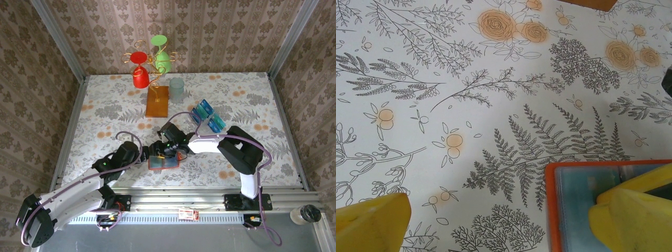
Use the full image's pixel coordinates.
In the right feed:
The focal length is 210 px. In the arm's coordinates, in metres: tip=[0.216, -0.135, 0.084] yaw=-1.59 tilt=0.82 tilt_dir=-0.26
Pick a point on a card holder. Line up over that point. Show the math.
Card holder: at (572, 200)
Where the gripper would land: (487, 199)
Gap right in the picture ≈ 0.067 m
Gap up in the picture ≈ -0.002 m
Picture right, in the arm's axes = (cos(yaw), sin(yaw)) = (cos(-1.59), sin(-1.59)) = (-0.019, -1.000)
Picture up, in the arm's axes = (-sin(yaw), cos(yaw)) = (1.000, -0.019)
Move = gap right * picture right + gap up * picture up = 0.067 * (-0.019, -1.000) + (-0.002) * (1.000, -0.019) = (-0.003, -0.067) m
Target = tip + move = (0.216, -0.135) + (-0.003, -0.067) = (0.213, -0.202) m
Length of the move = sqrt((-0.003)^2 + (-0.067)^2) = 0.067 m
Lined up before moving (within 0.02 m)? 0.067 >= 0.02, so no
